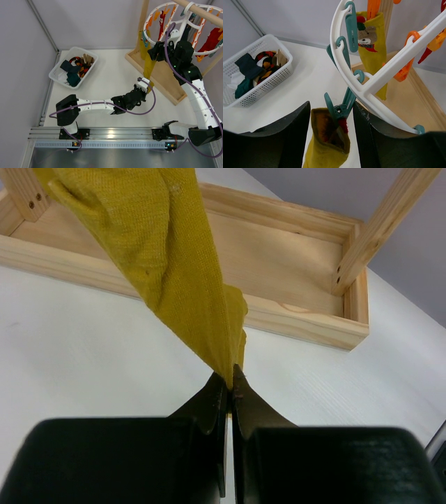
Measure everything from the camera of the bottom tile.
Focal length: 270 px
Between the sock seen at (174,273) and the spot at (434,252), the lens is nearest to the sock seen at (174,273).
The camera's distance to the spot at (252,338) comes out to 38.9 centimetres.
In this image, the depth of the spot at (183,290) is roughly 8.8 centimetres.
